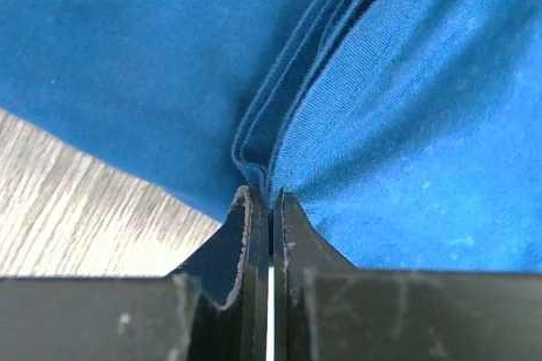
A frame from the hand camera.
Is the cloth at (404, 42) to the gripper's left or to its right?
right
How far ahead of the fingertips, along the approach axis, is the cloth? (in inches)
1.4
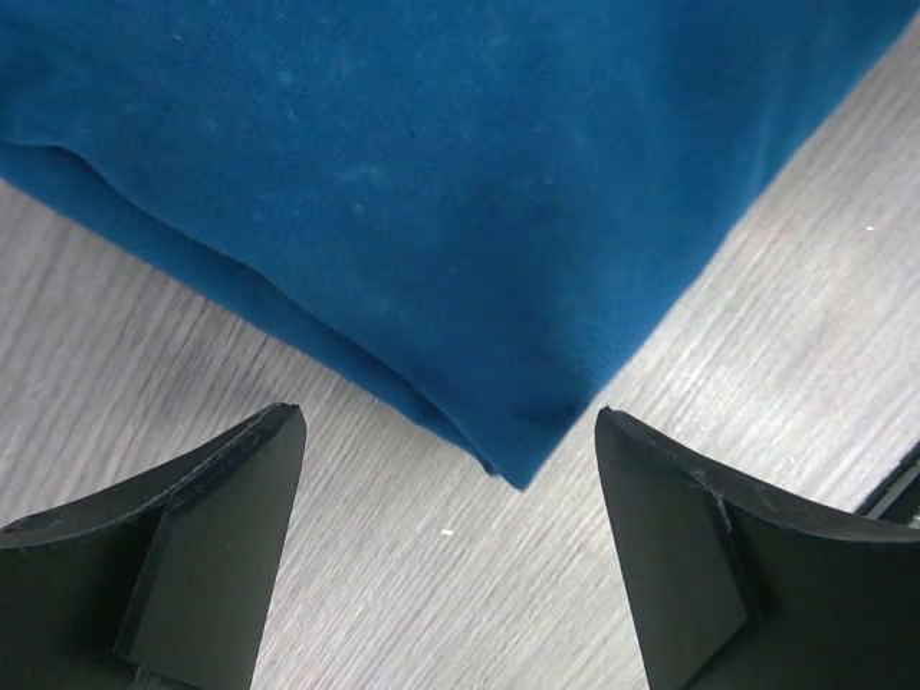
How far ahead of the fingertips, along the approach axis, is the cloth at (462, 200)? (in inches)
1.1
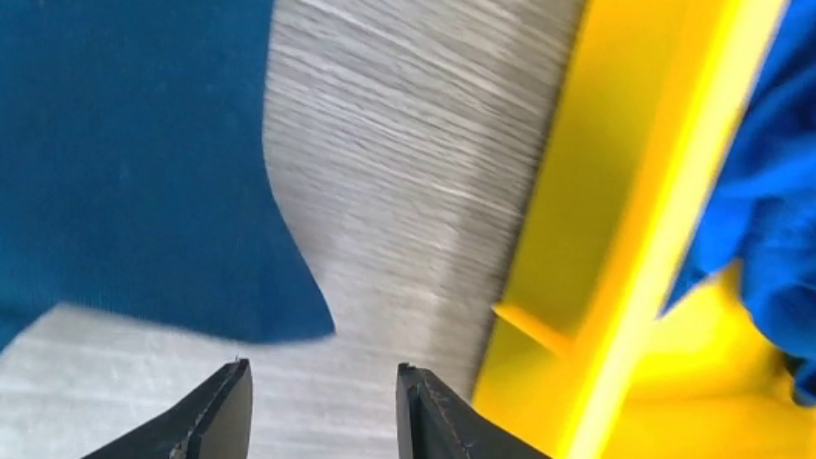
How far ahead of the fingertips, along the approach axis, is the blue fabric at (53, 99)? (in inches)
0.9
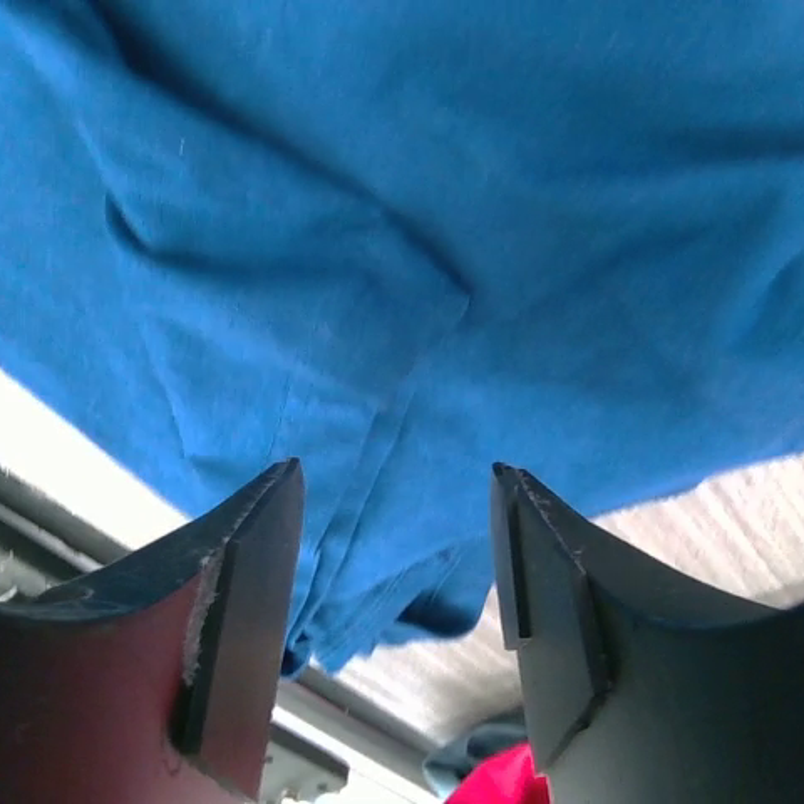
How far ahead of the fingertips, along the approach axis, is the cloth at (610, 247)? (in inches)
1.1
